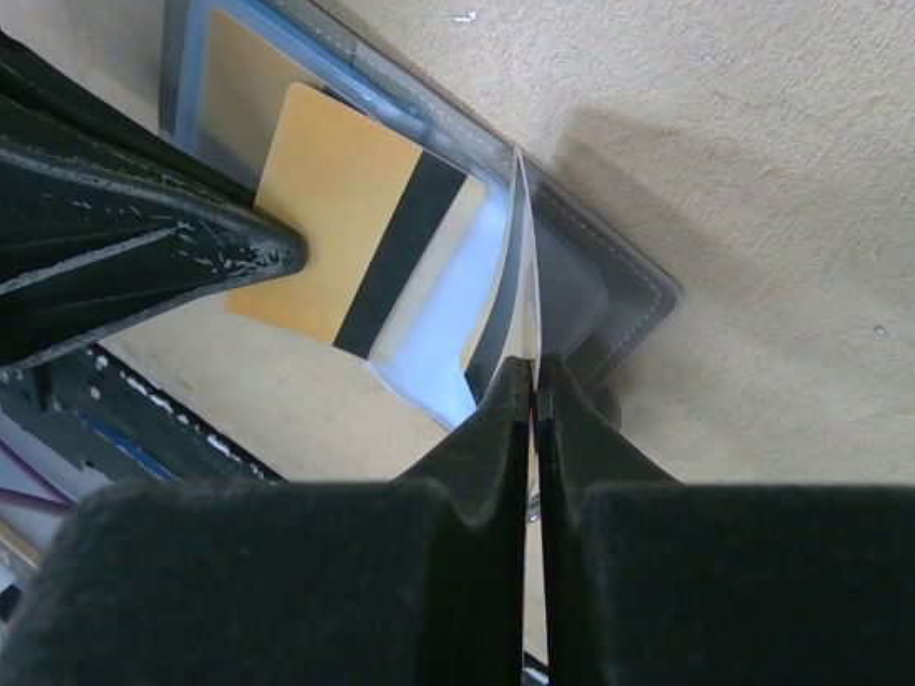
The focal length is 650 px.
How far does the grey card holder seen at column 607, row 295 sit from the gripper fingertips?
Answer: 1.3 inches.
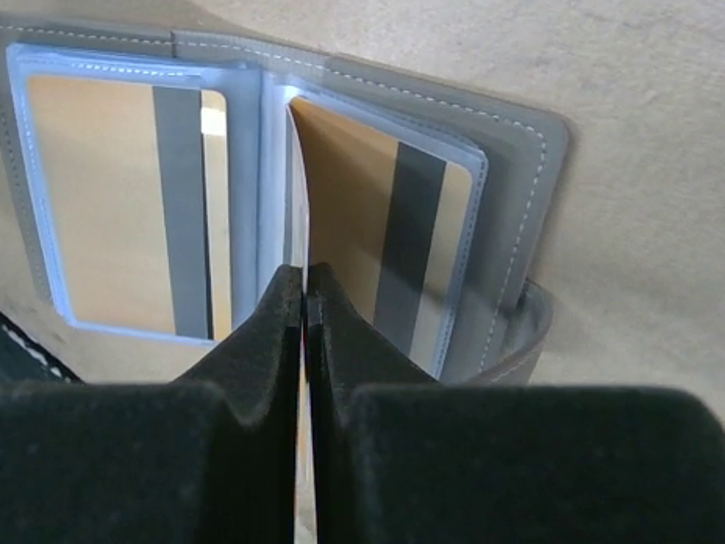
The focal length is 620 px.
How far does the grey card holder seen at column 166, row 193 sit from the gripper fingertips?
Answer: 2.1 inches.
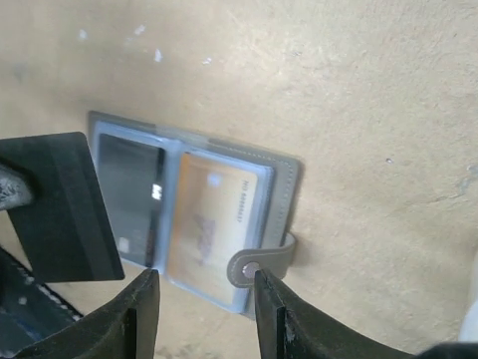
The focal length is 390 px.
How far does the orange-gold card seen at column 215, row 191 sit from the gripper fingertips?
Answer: 3.6 inches.
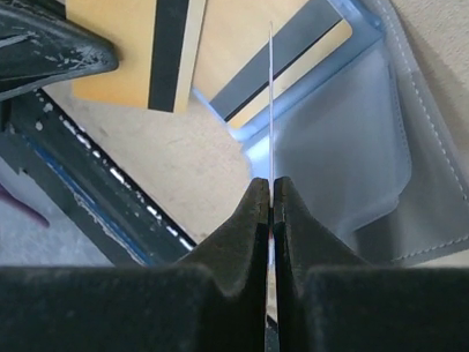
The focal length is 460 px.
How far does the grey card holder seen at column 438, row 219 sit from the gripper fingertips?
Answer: 2.9 inches.
